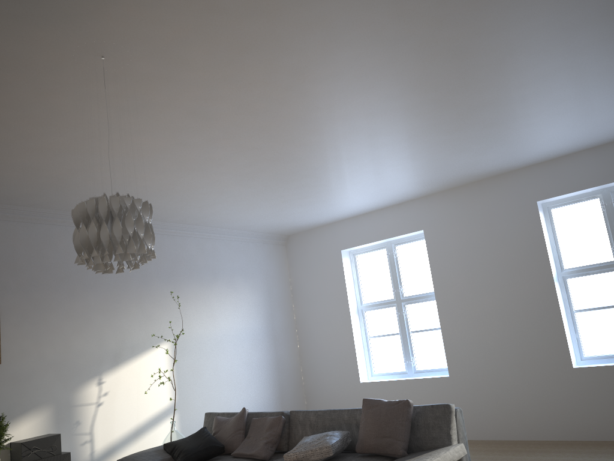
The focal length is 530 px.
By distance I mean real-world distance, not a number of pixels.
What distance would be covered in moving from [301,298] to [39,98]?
196 inches

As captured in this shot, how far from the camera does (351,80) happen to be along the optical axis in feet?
10.5

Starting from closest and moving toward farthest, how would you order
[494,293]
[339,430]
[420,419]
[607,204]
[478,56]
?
[478,56] → [420,419] → [339,430] → [607,204] → [494,293]

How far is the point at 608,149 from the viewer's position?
520 cm

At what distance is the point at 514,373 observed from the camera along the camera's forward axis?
5597 mm

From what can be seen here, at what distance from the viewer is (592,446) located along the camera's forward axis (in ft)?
16.1

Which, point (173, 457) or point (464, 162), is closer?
point (173, 457)

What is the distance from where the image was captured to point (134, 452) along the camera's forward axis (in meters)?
5.13

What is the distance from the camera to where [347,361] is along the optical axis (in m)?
6.87

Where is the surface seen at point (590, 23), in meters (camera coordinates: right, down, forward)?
(1.55, -1.18, 2.90)

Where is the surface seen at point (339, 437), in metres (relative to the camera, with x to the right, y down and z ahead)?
(0.23, 1.45, 3.87)

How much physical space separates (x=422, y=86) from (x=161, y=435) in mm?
4213

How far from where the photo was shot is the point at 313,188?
5.38 meters

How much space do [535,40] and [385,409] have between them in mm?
2582

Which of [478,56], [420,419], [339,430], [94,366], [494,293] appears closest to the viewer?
[478,56]

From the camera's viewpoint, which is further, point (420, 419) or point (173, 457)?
point (173, 457)

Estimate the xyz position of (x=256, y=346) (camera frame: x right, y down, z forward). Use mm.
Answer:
(-635, 1366, 6748)

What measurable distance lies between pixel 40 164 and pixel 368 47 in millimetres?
2497

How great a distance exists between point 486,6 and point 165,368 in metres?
4.58

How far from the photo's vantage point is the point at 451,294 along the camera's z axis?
6080 millimetres

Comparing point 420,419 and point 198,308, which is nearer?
point 420,419

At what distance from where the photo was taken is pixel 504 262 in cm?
574

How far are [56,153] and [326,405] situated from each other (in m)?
4.80
